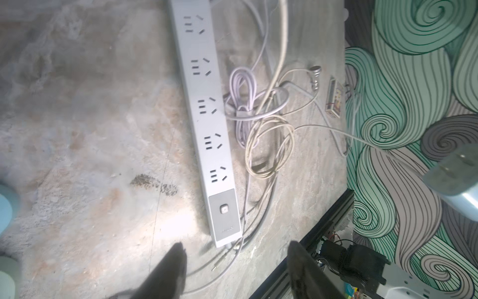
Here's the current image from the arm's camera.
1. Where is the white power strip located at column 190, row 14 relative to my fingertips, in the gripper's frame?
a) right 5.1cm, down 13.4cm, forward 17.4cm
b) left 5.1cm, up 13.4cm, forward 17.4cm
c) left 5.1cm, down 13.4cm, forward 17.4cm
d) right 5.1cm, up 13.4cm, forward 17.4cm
b) left 5.1cm, up 13.4cm, forward 17.4cm
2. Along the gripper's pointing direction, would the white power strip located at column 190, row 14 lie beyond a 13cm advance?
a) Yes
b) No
a) Yes
